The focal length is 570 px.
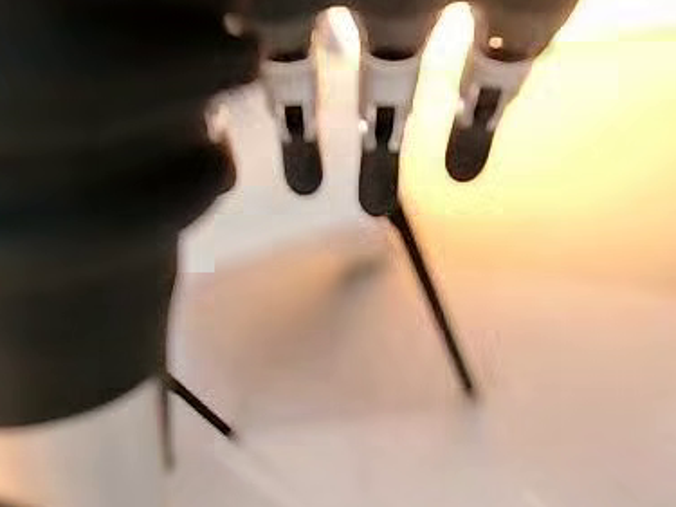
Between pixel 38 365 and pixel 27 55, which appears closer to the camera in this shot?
pixel 27 55

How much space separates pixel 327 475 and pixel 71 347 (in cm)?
91.0

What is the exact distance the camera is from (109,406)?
0.320 ft

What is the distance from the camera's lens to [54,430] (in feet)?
0.29

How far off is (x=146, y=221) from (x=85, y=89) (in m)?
0.02

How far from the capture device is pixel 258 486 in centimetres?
95.6

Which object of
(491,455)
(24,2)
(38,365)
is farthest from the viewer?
(491,455)

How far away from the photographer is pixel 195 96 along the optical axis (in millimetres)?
67

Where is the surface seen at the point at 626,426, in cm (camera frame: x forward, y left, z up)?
(77.3, -38.9, -23.5)

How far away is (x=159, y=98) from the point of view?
0.06m

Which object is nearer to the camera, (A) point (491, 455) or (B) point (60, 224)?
(B) point (60, 224)

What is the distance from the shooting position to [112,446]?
0.346 ft

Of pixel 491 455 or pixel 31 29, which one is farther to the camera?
pixel 491 455

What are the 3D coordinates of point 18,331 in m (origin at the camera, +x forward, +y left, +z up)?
(0.072, 0.042, -0.010)

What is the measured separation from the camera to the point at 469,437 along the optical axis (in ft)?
2.82

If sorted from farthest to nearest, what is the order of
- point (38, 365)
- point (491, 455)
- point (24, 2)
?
point (491, 455), point (38, 365), point (24, 2)

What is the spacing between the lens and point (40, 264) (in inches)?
2.56

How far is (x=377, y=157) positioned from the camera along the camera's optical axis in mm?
155

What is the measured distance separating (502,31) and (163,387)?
95 mm

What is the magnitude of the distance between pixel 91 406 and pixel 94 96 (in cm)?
5.5

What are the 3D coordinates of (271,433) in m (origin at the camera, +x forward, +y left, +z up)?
(1.037, 0.126, -0.341)
